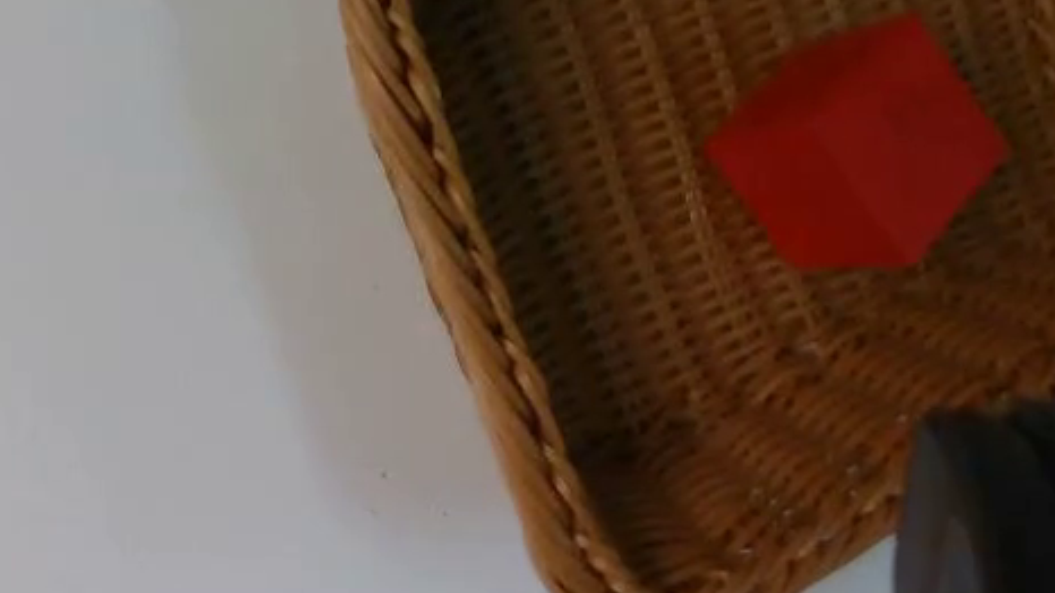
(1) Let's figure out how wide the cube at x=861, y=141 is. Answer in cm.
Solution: 6.7 cm
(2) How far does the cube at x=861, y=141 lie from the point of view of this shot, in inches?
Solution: 14.2 in
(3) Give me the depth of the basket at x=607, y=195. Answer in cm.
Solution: 38.6 cm
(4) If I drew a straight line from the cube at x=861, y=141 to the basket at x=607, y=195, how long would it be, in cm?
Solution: 7.0 cm
